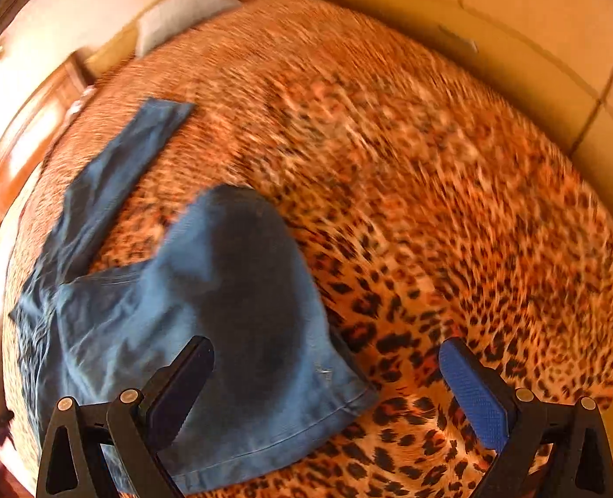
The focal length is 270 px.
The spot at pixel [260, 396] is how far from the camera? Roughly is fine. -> 16cm
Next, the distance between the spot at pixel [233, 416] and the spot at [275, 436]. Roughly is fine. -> 3cm
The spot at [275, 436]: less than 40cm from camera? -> yes
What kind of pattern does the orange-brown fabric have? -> Leopard print spots
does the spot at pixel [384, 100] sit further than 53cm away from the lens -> no
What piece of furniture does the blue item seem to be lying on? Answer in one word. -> Bed
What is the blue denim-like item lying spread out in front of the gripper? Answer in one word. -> Garment
